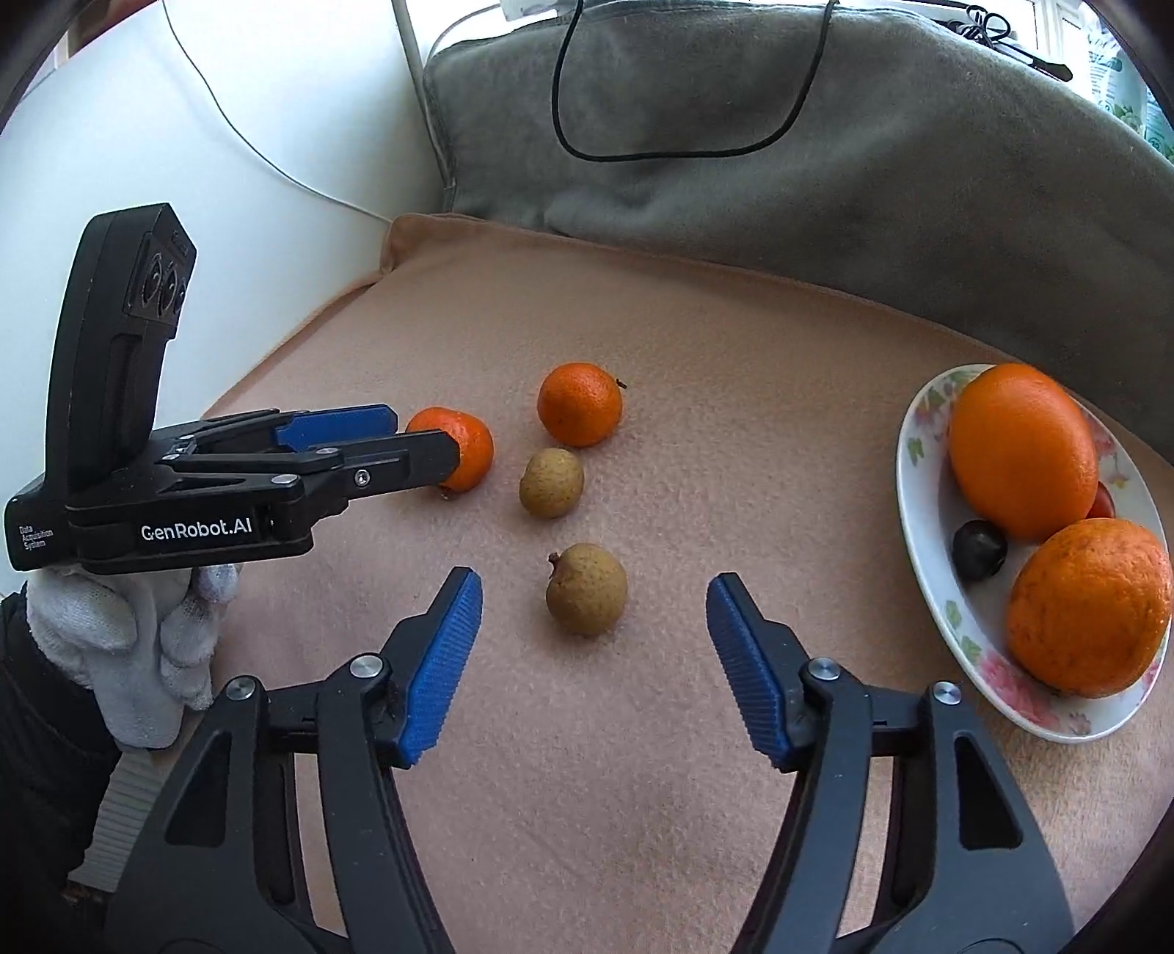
Where is the dark fruit seen at (976, 534) relative to the small brown fruit seen at (588, 581) in the image, left or right?

Right

To get to the dark fruit seen at (976, 534), must the peach cloth seen at (593, 803) move right or left in the picture?

Right

In the image, does the peach cloth seen at (593, 803) appear up or down from the dark fruit seen at (976, 534)?

Down

I'm curious, is the small brown fruit seen at (588, 581) narrower than 1 centimeter?

No

